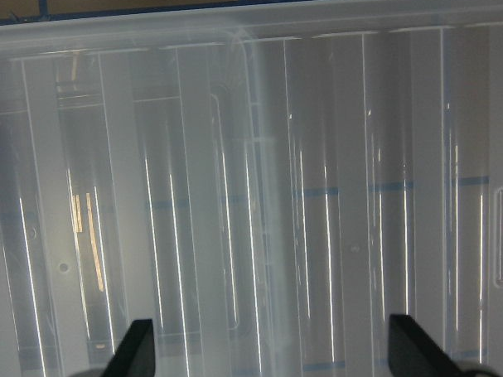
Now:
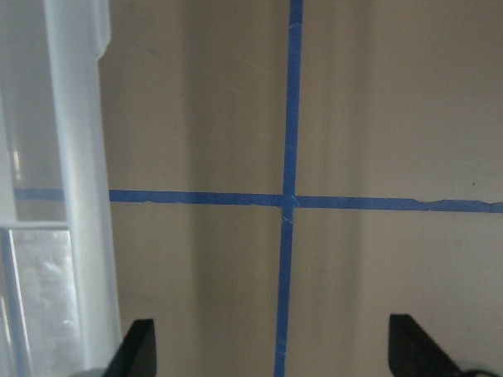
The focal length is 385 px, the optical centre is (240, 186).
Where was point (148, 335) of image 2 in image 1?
on the gripper
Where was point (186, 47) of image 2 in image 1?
[371, 95]
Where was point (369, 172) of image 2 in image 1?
[486, 160]
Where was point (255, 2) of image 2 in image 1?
[410, 65]
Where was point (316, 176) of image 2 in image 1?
[454, 166]
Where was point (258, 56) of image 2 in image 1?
[414, 96]
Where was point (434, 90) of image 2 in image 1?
out of view
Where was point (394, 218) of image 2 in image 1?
out of view
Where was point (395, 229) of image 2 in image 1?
out of view
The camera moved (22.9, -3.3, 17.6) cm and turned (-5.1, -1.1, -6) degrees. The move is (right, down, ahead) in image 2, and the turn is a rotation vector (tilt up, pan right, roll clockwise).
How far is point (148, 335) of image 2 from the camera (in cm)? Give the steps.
Same point in image 1: it moves with the camera, so can't triangulate
Estimated depth ≈ 13.7 cm
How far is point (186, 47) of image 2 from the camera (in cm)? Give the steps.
Same point in image 1: (371, 95)
Lens distortion: small
With the camera's turn undone = (371, 95) rotated by (5.1, 1.1, 6) degrees = (393, 72)
Disparity in x = 393 - 186 = 207 px
Pixels from centre = 393 - 240 = 153 px
Depth = (focal length * move right - pixels from centre * move ahead) / disparity = (385 * 22.9 - 153 * 17.6) / 207 = (8816.5 - 2692.8) / 207 = 6123.7 / 207 = 29.6 cm
